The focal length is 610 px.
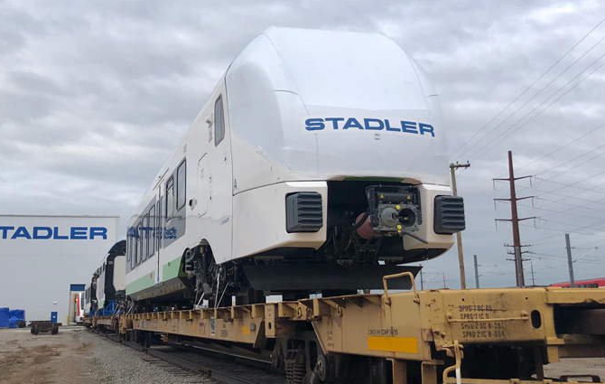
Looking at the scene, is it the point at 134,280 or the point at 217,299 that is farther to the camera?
the point at 134,280

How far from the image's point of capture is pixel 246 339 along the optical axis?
6.62 m

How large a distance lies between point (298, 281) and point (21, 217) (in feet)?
156

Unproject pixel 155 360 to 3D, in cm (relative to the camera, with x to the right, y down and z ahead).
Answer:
(-320, 368, 1307)

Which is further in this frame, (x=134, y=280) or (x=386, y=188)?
(x=134, y=280)

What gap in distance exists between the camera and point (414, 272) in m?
6.67

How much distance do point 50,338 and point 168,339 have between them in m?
15.8

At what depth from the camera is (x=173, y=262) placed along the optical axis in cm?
924

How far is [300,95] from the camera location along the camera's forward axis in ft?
19.1

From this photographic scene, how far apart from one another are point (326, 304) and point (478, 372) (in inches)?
55.0

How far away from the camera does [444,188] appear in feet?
19.8

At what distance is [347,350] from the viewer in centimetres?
495

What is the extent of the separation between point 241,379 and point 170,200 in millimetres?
3212

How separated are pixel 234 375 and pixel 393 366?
18.5ft

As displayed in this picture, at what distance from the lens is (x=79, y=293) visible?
4156 centimetres

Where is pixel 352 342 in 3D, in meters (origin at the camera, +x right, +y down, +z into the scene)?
(0.40, 1.20, 4.87)

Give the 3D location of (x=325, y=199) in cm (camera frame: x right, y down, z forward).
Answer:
(21, 7, 554)

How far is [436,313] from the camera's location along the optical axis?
388cm

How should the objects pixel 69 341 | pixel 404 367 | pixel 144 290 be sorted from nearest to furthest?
pixel 404 367 → pixel 144 290 → pixel 69 341

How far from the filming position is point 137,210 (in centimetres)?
1478

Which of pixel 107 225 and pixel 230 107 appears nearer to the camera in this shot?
pixel 230 107

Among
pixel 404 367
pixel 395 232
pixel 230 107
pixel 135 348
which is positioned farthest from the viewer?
pixel 135 348

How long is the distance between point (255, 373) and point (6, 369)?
20.1ft
